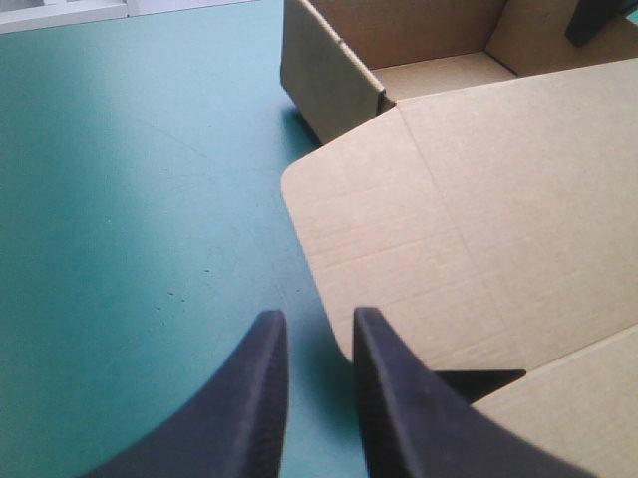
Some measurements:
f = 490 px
- the box at (326, 74) side-to-side offset from the gripper axis (millimetres; count left as positive): -10
- Image-frame vertical shift to point the jaws at the box at (326, 74): up
- gripper advance to level with the box at (326, 74) (millimetres): 299
